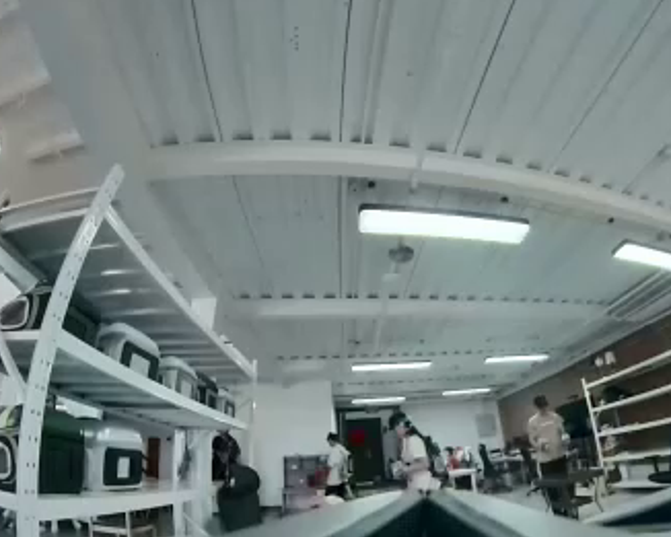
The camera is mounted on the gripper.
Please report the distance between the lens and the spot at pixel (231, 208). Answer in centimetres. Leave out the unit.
245.1
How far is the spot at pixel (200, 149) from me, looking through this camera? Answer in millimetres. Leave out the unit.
1941
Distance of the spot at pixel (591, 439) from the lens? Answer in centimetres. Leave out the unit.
341.7
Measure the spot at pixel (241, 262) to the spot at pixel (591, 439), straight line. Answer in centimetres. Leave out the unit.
575.6
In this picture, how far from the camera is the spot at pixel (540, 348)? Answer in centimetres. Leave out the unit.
431.0
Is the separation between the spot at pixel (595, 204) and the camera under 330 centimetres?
Yes.
